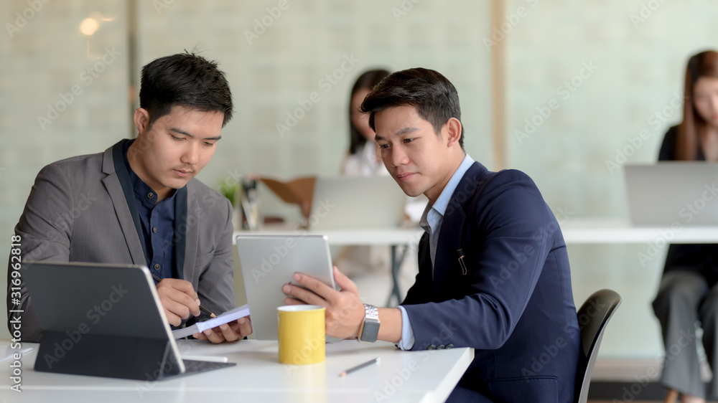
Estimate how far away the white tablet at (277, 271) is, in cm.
300.3
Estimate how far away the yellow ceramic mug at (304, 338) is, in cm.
294.3
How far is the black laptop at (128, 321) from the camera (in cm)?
287.8
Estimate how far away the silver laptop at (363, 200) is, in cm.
527.9
